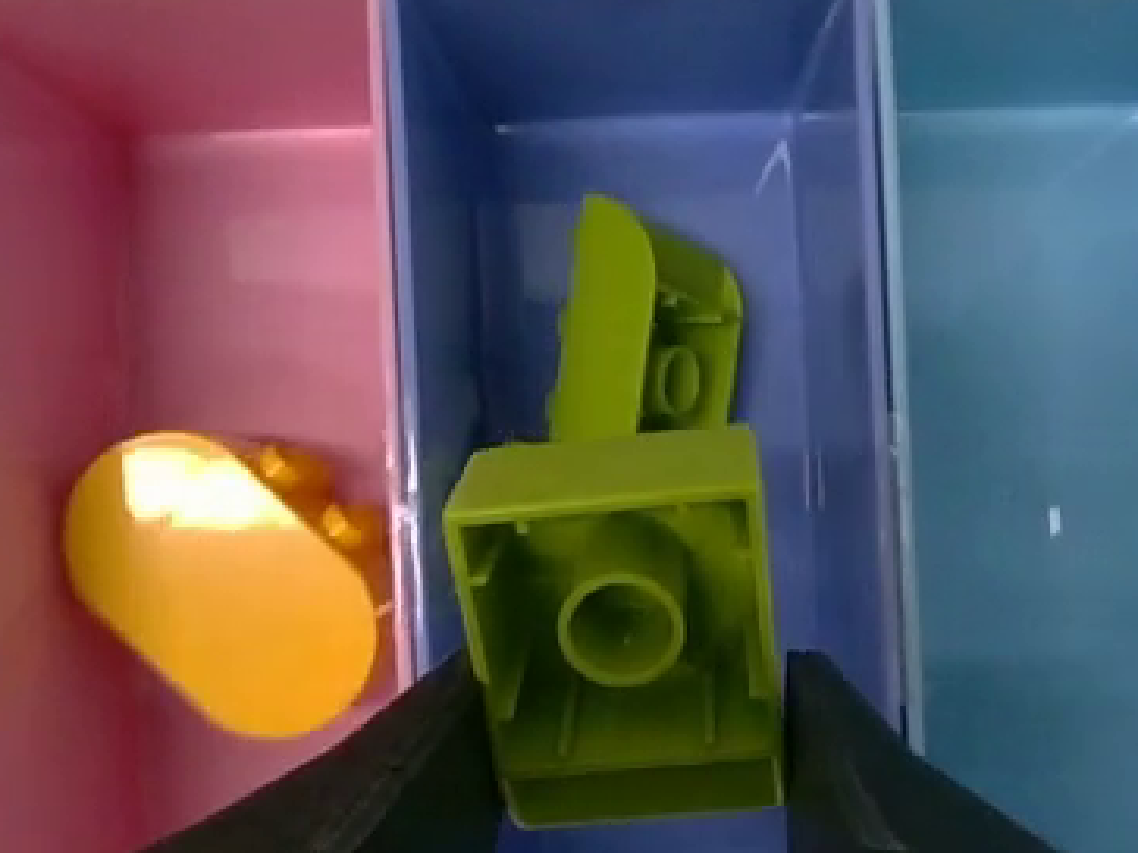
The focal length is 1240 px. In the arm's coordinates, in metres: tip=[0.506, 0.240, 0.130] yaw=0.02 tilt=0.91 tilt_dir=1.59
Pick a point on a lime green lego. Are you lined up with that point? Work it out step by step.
Lime green lego: pixel (609, 559)
Spot straight below the gripper: (640, 679)
Error right in the picture ≈ -0.003 m
Error up in the picture ≈ 0.014 m
Picture right, in the arm's axes = (cos(yaw), sin(yaw)) = (cos(0.02), sin(0.02)) = (1.000, 0.020)
Picture up, in the arm's axes = (-sin(yaw), cos(yaw)) = (-0.020, 1.000)
Move = error right × picture right + error up × picture up = -0.003 × (1.000, 0.020) + 0.014 × (-0.020, 1.000) = (-0.003, 0.014) m
Target = tip + move = (0.506, 0.240) + (-0.003, 0.014) = (0.503, 0.254) m
Length of the move = √((-0.003)² + 0.014²) = 0.014 m
Lined up (within 0.02 m)? 0.014 < 0.02, so yes
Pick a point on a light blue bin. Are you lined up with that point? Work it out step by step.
Light blue bin: pixel (1123, 374)
Spot straight below the gripper: (640, 679)
Error right in the picture ≈ 0.097 m
Error up in the picture ≈ 0.055 m
Picture right, in the arm's axes = (cos(yaw), sin(yaw)) = (cos(0.02), sin(0.02)) = (1.000, 0.020)
Picture up, in the arm's axes = (-sin(yaw), cos(yaw)) = (-0.020, 1.000)
Move = error right × picture right + error up × picture up = 0.097 × (1.000, 0.020) + 0.055 × (-0.020, 1.000) = (0.096, 0.057) m
Target = tip + move = (0.506, 0.240) + (0.096, 0.057) = (0.602, 0.297) m
Length of the move = √(0.096² + 0.057²) = 0.112 m
Lined up (within 0.02 m)? 0.112 ≥ 0.02, so no
